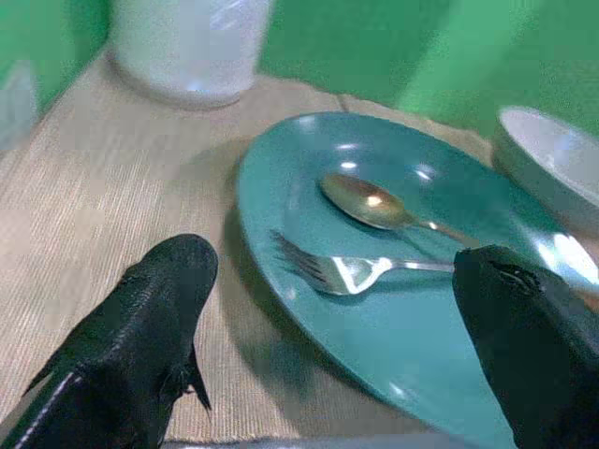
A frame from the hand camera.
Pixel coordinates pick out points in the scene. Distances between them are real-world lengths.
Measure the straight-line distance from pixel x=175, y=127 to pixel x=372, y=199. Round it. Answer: 14 centimetres
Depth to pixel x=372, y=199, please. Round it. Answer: 25 centimetres
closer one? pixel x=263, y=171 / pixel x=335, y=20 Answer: pixel x=263, y=171
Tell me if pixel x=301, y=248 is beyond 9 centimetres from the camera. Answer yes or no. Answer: yes
